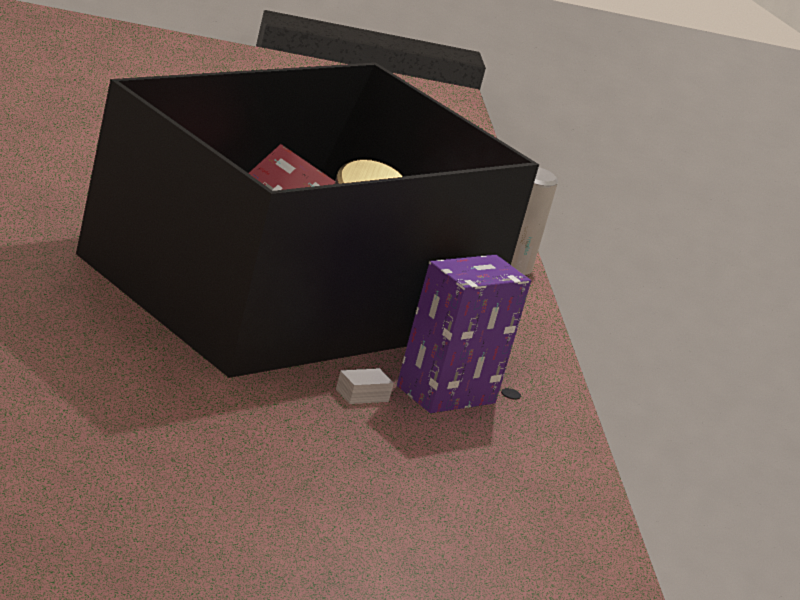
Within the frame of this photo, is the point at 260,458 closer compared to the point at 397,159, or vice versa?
the point at 260,458

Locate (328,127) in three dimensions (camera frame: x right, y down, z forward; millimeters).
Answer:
(-88, -212, 2816)

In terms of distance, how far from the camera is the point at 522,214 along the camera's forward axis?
2.662 metres

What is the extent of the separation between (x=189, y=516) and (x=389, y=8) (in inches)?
188.54

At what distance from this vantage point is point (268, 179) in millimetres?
2687

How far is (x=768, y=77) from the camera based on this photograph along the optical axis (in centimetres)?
713.9

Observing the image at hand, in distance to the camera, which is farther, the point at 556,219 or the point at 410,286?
the point at 556,219

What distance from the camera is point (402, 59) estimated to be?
5.866 meters

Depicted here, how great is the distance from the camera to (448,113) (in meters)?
2.732

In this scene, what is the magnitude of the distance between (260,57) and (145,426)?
1.191 meters

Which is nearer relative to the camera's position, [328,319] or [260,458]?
[260,458]

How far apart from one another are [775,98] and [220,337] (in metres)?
4.735

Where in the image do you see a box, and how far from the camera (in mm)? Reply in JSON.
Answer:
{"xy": [463, 333], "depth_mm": 2468}

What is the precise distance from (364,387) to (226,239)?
0.219 metres

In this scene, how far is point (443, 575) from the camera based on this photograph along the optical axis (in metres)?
2.200

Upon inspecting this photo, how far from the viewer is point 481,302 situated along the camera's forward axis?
2462 mm

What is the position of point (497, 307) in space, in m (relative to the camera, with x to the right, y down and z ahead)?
(0.106, 0.008, 2.482)

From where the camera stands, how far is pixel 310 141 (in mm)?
2806
